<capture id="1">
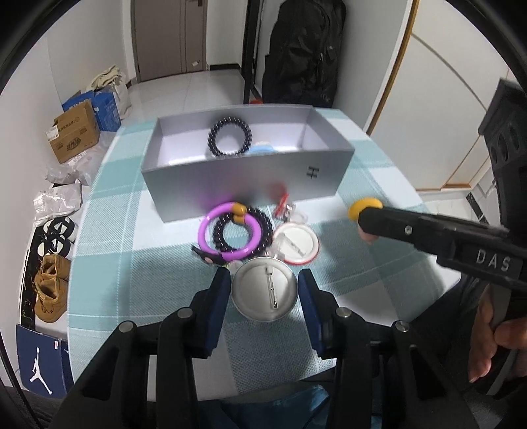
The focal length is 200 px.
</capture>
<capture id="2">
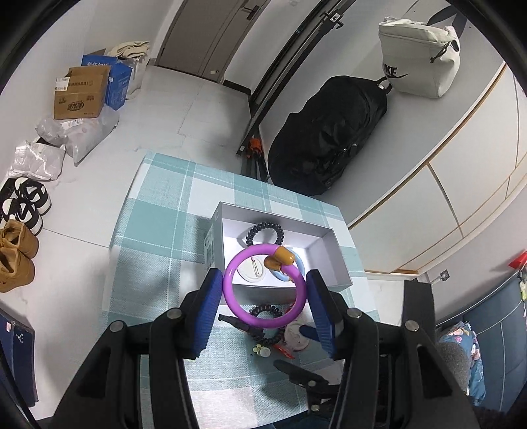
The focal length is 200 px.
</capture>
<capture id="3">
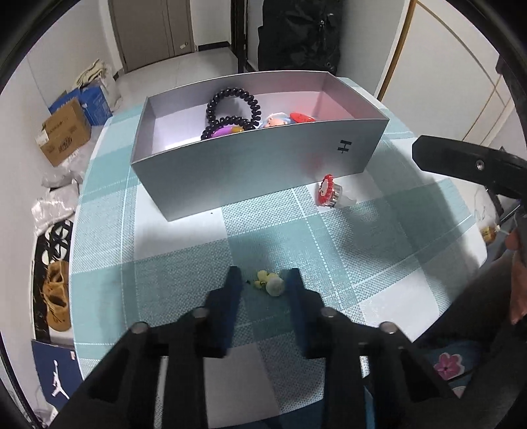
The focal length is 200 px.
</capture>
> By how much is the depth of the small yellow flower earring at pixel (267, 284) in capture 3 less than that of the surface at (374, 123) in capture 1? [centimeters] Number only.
28.6
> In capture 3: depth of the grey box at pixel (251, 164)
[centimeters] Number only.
12.3
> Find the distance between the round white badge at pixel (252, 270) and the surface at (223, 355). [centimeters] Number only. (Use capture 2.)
11.5
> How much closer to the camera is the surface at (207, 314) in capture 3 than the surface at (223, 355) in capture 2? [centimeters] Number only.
10.1
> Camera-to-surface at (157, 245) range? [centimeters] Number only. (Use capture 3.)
13.4
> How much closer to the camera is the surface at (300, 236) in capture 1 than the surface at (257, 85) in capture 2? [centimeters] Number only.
172.2
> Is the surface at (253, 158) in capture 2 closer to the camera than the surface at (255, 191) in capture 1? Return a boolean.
False
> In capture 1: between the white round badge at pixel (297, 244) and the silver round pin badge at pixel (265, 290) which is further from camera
white round badge
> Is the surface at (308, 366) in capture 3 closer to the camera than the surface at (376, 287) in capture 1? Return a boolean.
True
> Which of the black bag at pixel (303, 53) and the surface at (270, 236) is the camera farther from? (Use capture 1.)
black bag at pixel (303, 53)
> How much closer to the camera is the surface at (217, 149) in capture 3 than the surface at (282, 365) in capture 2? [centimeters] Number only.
6.5
